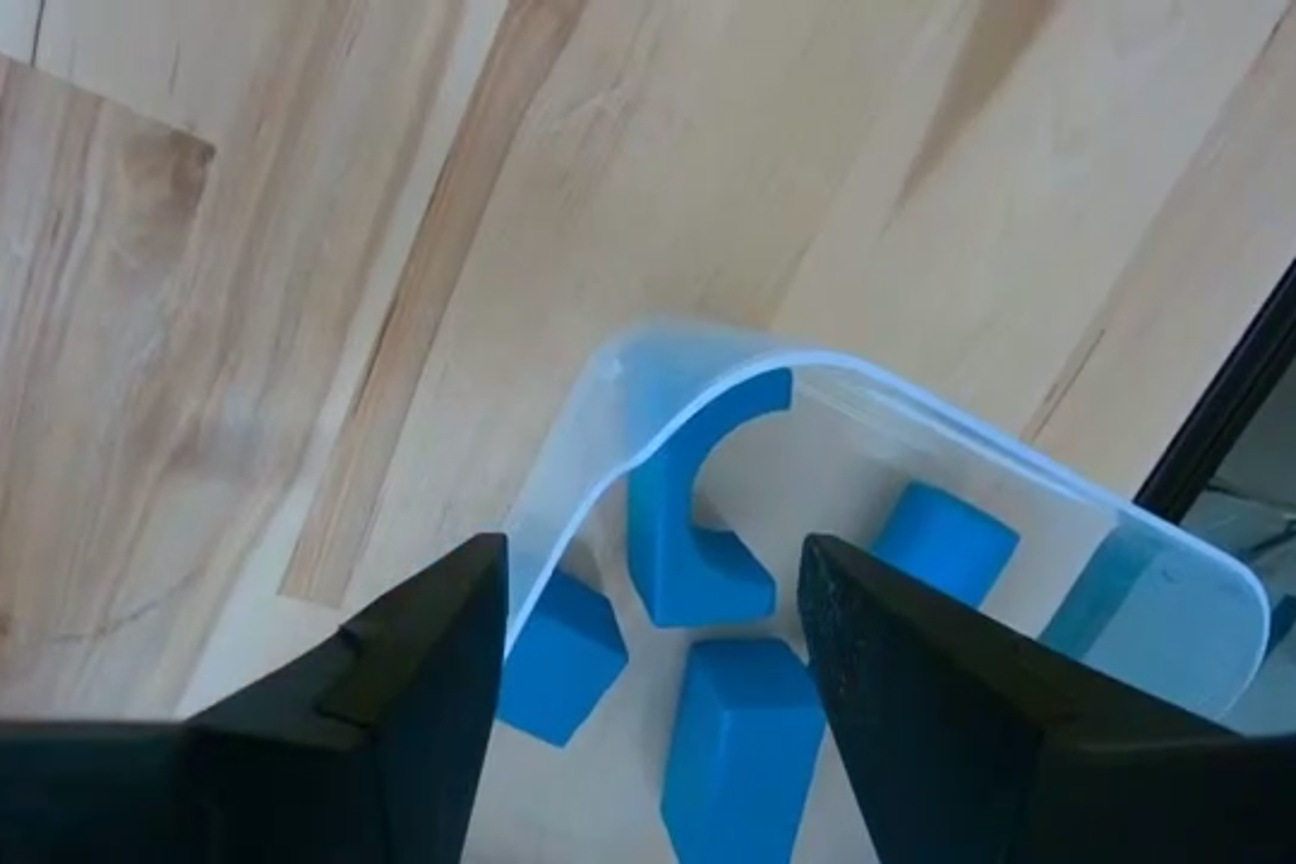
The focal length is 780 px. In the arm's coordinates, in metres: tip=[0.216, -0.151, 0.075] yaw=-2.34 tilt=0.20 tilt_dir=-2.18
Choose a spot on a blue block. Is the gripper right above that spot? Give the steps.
Blue block: pixel (747, 733)
Going straight down, the gripper lands at: (566, 403)
Offset right in the picture ≈ 0.040 m
Offset up in the picture ≈ -0.081 m
Picture right, in the arm's axes = (cos(yaw), sin(yaw)) = (cos(-2.34), sin(-2.34)) = (-0.696, -0.718)
Picture up, in the arm's axes = (-sin(yaw), cos(yaw)) = (0.718, -0.696)
Move = offset right × picture right + offset up × picture up = 0.040 × (-0.696, -0.718) + (-0.081) × (0.718, -0.696) = (-0.086, 0.028) m
Goal = tip + move = (0.216, -0.151) + (-0.086, 0.028) = (0.130, -0.123) m
Distance to move = √((-0.086)² + 0.028²) = 0.090 m
Lined up (within 0.02 m)? 0.090 ≥ 0.02, so no
